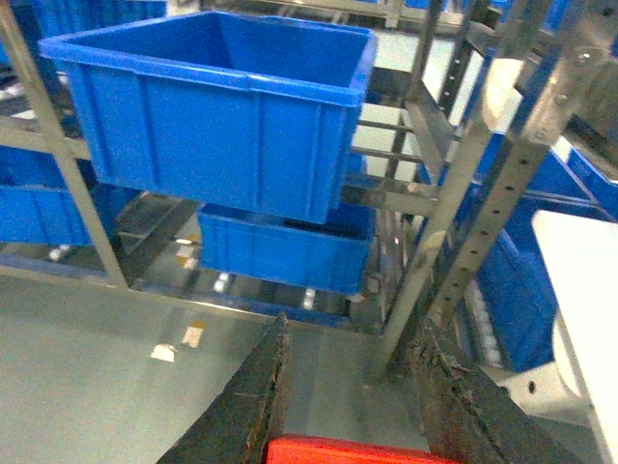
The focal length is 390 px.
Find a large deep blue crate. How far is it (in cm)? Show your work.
Pixel: (219, 108)
Edges: (69, 80), (354, 128)
Span in pixels = √((354 − 69)² + (128 − 80)²) = 289 px
Real span ≈ 32.5 cm
Distance = focal length × real span ÷ span in pixels = 390 × 32.5 ÷ 289 = 43.9 cm
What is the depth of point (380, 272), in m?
1.107
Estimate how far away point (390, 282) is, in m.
1.065
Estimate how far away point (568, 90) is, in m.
0.501
